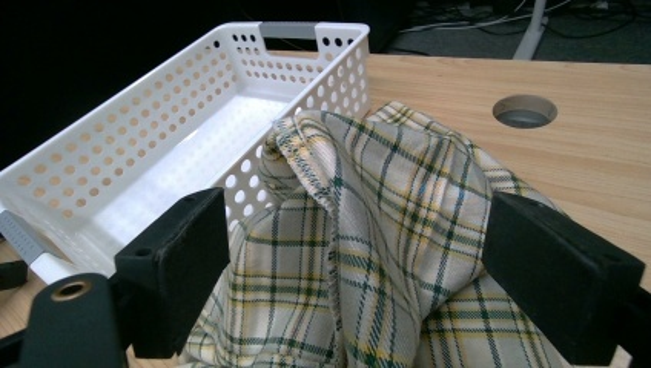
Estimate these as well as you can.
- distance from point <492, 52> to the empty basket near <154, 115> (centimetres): 151.2
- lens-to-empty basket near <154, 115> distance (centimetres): 36.0
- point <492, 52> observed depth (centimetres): 145.3
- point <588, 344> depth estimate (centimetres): 6.3
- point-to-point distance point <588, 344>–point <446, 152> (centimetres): 8.7
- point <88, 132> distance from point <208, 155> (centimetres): 11.0
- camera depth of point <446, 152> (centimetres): 13.9
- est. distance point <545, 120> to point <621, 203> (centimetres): 10.4
